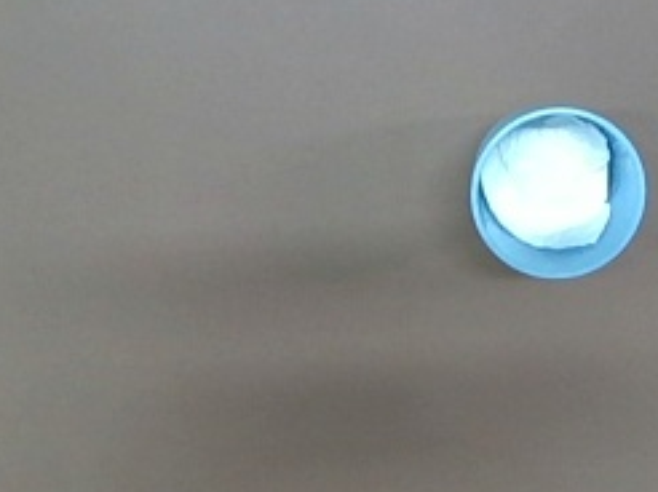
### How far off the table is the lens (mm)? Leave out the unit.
564

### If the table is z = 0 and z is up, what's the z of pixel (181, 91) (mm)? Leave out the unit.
0

